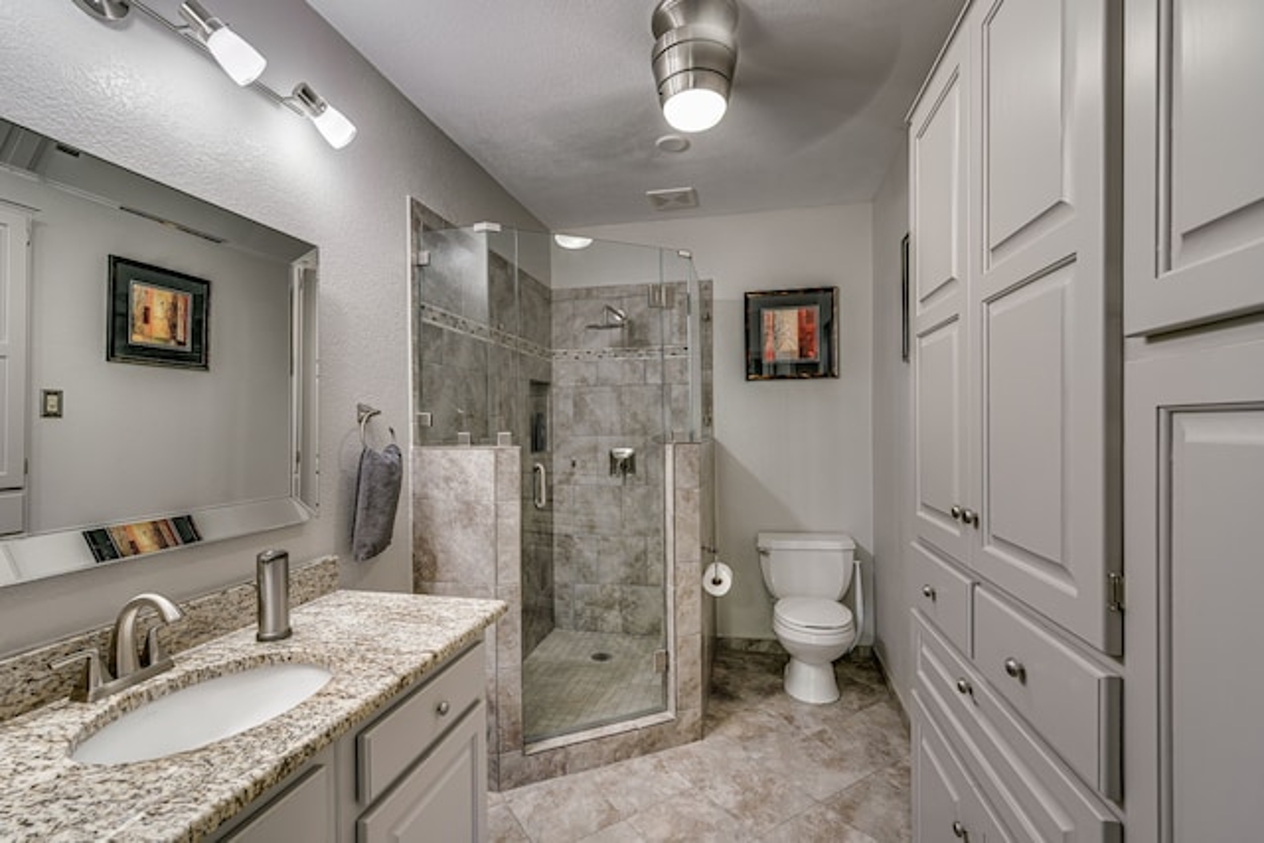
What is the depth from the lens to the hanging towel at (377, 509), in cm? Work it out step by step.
Edges: (384, 445), (372, 559)
Real size across the line of sight ≈ 35.7 cm
Size in the image = √((384 - 372)² + (559 - 445)²) = 115 px
Focal length ≈ 570 px
Distance from the camera = focal length × real size / size in the image = 570 × 35.7 / 115 = 176.9 cm
